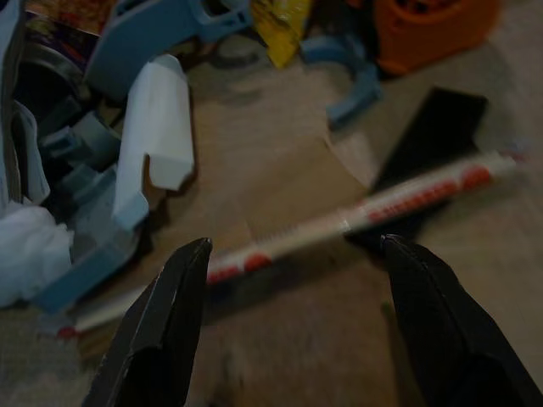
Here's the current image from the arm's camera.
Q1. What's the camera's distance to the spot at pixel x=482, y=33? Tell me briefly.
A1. Close to 15.9 centimetres.

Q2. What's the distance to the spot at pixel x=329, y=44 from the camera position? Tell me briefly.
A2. Estimated at 19.2 centimetres.

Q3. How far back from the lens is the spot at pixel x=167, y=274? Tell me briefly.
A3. Estimated at 8.3 centimetres.

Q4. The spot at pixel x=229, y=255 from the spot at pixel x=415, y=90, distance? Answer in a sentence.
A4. That's roughly 12.0 centimetres.

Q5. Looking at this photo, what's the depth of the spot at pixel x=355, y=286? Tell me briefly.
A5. Close to 13.1 centimetres.

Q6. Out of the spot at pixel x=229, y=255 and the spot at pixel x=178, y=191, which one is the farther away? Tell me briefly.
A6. The spot at pixel x=178, y=191, I'd say.

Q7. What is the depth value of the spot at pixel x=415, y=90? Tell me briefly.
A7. Approximately 16.6 centimetres.

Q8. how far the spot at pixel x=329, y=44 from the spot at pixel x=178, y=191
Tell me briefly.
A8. approx 11.8 centimetres

